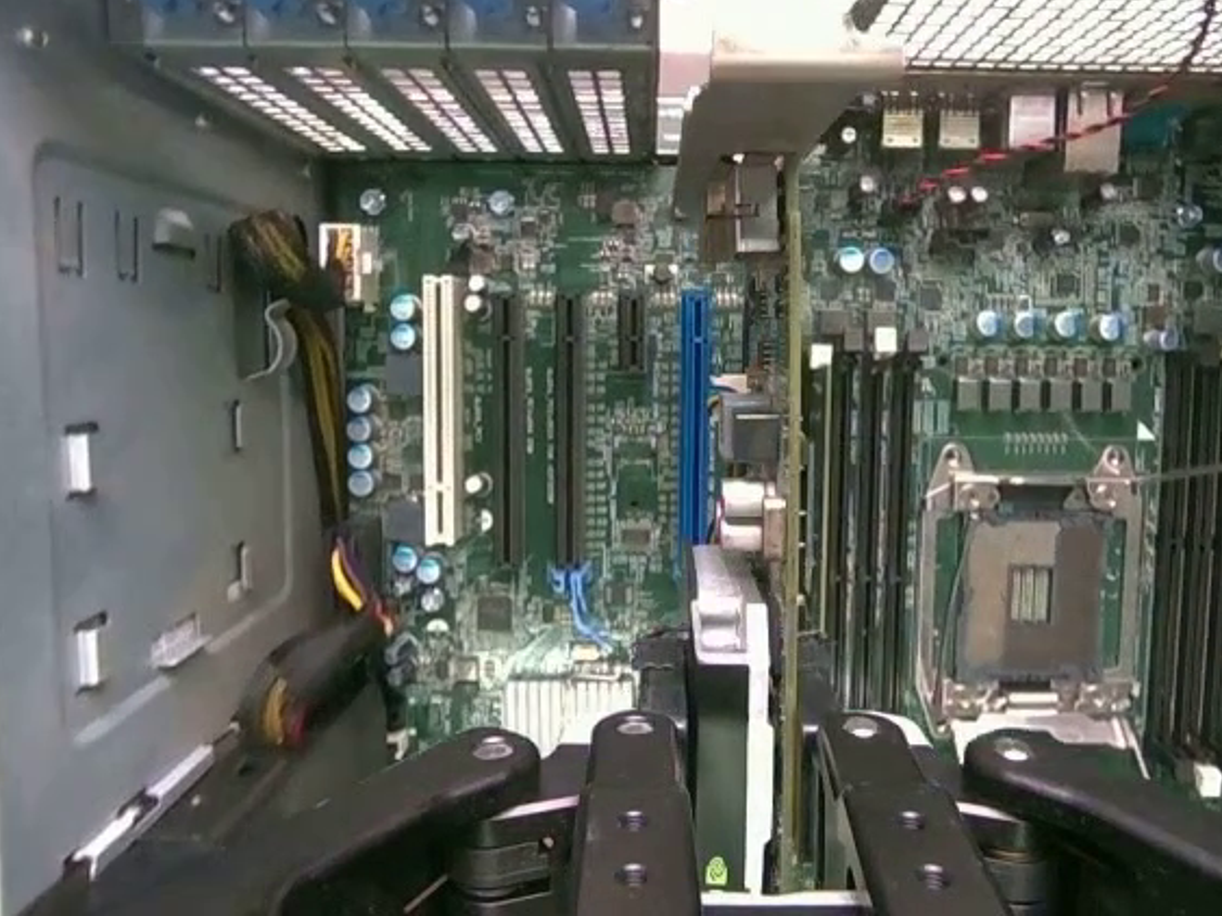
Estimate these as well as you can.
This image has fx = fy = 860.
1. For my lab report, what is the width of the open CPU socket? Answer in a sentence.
It measures about 7.6 centimeters.
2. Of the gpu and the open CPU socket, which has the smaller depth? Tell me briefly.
the gpu
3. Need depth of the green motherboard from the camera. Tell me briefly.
Roughly 28.6 centimeters.
